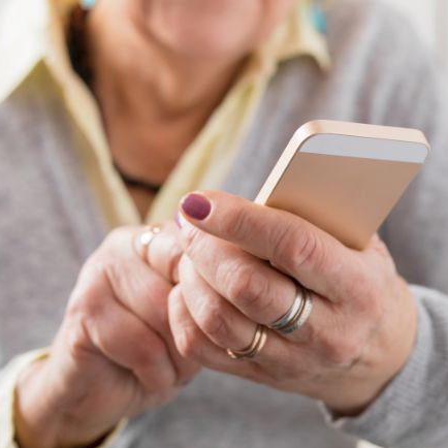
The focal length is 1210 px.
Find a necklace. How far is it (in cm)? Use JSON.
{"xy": [86, 78], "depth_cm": 77.3}
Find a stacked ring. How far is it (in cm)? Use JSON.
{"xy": [295, 313], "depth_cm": 48.9}
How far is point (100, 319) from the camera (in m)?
0.571
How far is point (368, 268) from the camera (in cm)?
49.9
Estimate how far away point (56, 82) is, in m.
0.747
